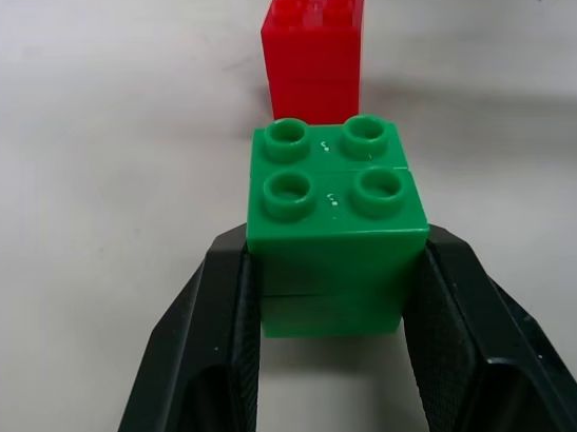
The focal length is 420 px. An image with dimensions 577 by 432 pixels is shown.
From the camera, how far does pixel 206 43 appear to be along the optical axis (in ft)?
0.640

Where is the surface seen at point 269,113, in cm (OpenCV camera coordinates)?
(-0.7, -4.0, 16.1)

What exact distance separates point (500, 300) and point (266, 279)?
0.042 meters

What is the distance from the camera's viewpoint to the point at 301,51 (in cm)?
13.1

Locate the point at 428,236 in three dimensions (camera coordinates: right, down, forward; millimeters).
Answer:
(27, 4, 80)

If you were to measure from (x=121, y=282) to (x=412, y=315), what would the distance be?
80mm

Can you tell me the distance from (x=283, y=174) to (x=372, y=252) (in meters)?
0.022

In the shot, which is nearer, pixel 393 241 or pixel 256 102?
pixel 393 241

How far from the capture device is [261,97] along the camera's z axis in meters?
0.167

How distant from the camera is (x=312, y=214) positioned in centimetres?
7.7

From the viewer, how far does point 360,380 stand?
0.088 metres

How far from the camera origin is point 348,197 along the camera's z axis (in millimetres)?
79

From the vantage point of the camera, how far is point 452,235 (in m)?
0.080

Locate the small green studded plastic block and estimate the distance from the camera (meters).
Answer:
(335, 218), 0.076 meters

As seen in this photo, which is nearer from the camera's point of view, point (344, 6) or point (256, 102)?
point (344, 6)

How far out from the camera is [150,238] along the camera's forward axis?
128 millimetres

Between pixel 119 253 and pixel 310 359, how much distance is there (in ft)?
0.226

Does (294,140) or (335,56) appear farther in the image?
(335,56)
